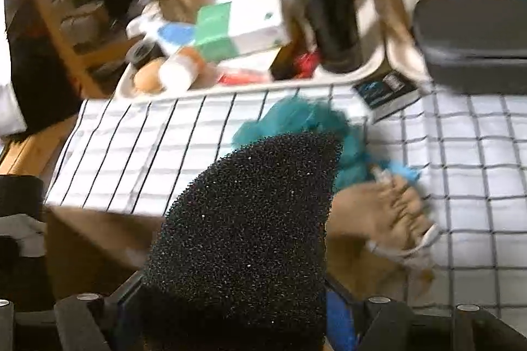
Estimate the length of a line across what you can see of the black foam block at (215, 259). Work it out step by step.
True size ≈ 4.7 cm
Edges: (151, 254), (325, 268)
Apparent size = √((325 - 151)² + (268 - 254)²) = 175 px
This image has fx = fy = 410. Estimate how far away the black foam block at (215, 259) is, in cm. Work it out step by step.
Depth = focal length × true size / apparent size = 410 × 4.7 / 175 = 11.0 cm
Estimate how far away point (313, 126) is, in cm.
37.2
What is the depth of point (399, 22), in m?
0.482
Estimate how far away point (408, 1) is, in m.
0.589
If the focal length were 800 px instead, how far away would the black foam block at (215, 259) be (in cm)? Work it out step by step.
Depth = focal length × true size / apparent size = 800 × 4.7 / 175 = 21.5 cm
